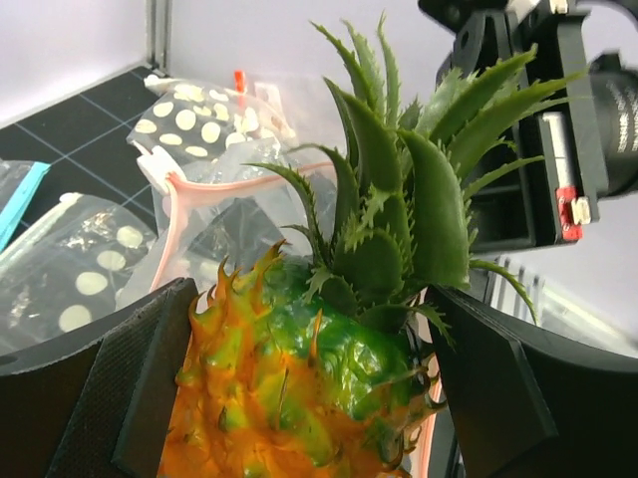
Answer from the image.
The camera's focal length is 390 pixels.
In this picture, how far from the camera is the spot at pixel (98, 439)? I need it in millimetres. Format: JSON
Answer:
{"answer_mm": 82}
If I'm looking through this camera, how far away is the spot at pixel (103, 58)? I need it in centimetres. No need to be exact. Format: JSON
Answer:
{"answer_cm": 62}
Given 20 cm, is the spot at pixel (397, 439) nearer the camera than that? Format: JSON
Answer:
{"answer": true}
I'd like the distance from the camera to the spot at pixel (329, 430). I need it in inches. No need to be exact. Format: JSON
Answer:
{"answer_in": 4}
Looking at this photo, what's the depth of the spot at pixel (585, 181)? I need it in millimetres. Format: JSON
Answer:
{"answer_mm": 140}
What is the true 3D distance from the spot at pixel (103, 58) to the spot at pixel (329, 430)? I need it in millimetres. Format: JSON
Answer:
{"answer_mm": 714}
